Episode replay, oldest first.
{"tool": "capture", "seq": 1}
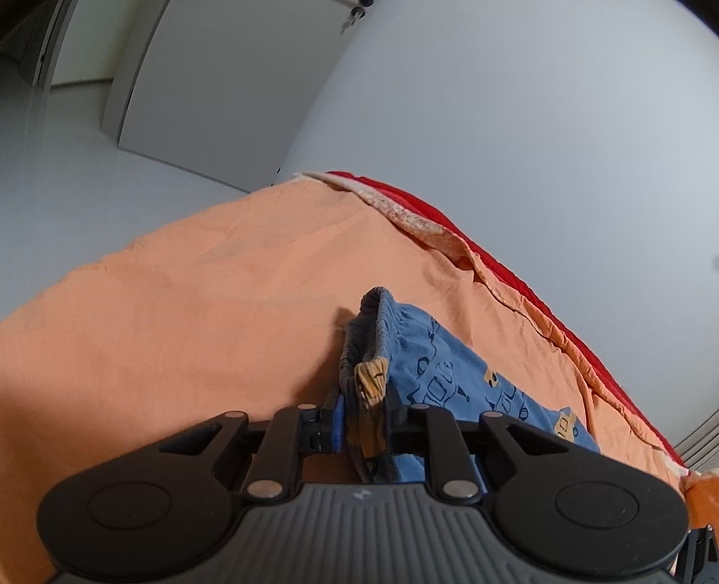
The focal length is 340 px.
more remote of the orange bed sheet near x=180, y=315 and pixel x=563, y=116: pixel x=563, y=116
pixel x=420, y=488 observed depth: 0.062 m
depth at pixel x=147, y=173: 1.154 m
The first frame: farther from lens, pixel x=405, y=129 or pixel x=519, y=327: pixel x=405, y=129
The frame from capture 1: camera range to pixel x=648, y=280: 1.144 m
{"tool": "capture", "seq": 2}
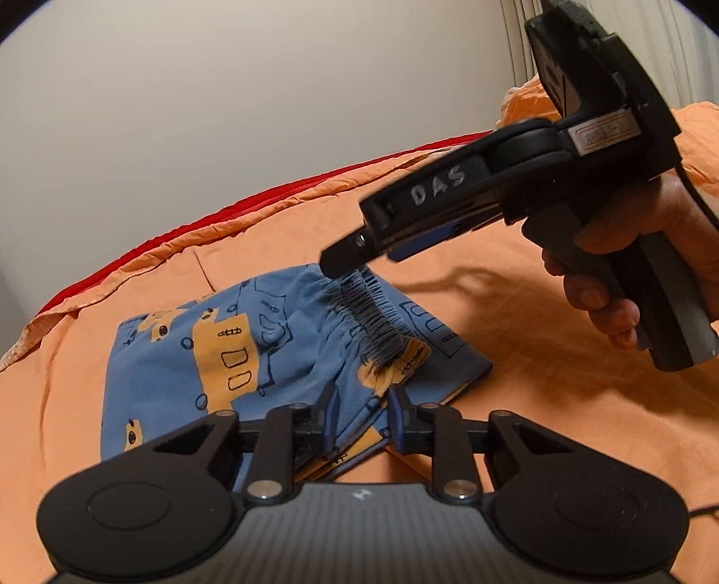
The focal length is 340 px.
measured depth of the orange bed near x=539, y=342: 0.195 m
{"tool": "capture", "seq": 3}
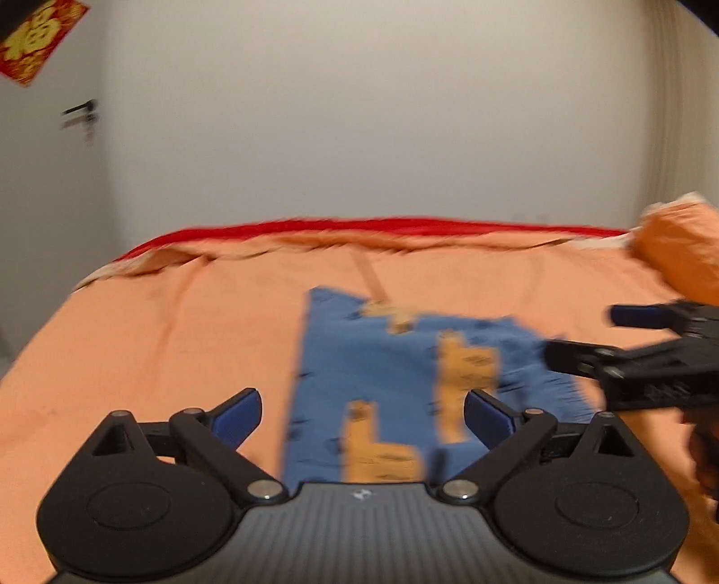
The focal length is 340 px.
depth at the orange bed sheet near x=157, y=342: 0.290 m
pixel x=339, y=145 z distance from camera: 1.253 m
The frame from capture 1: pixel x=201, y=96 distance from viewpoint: 1.058 m
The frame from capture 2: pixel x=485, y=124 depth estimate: 1.865 m
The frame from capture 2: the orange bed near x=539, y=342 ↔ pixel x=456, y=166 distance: 0.142 m
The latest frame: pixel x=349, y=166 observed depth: 1.309 m
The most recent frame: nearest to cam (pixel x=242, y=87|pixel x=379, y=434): pixel x=379, y=434
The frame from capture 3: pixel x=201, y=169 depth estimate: 1.186 m
